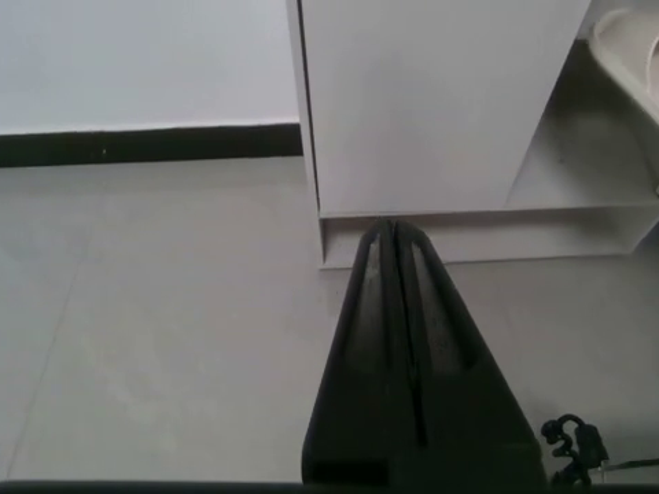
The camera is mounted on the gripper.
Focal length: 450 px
depth excess of point (529,325) over point (434,67)	9.5 in
proximity winner point (124,308) vs point (614,454)	point (614,454)
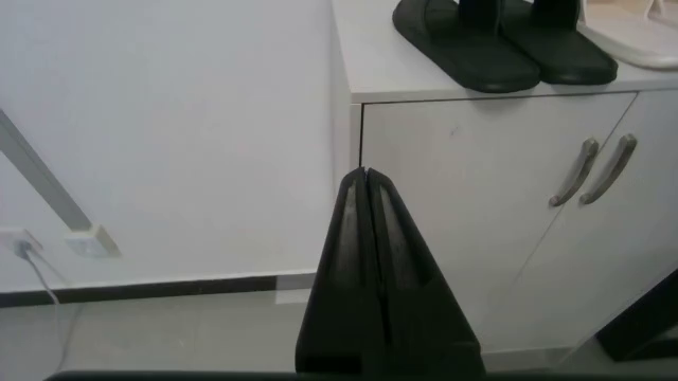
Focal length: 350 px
depth excess of point (636,220) over point (516,34)	5.2 in
proximity winner the white cabinet at (455,149) vs point (528,227)	the white cabinet at (455,149)
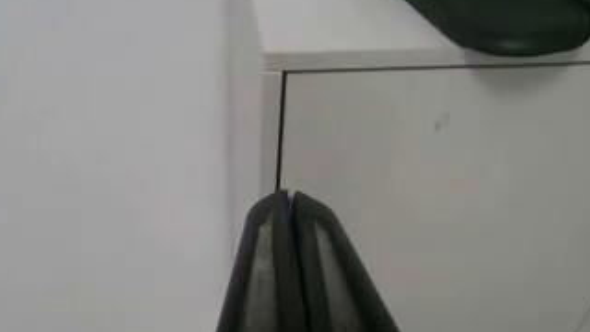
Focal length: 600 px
proximity winner point (587,248) vs point (126,224)	point (587,248)
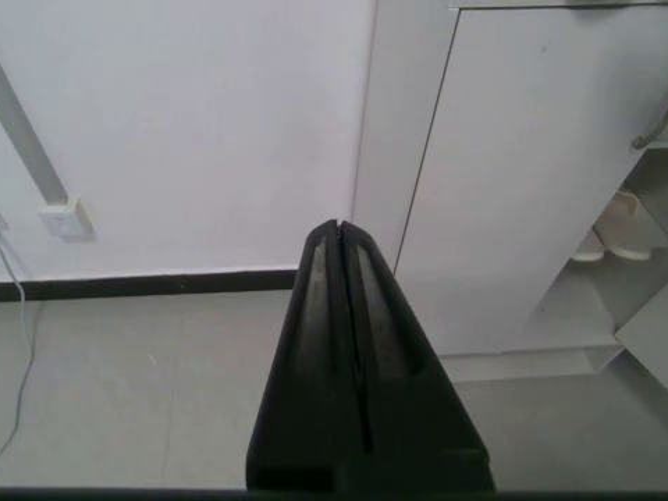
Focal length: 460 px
proximity winner the white slippers at (617,230) vs point (582,279)	the white slippers at (617,230)
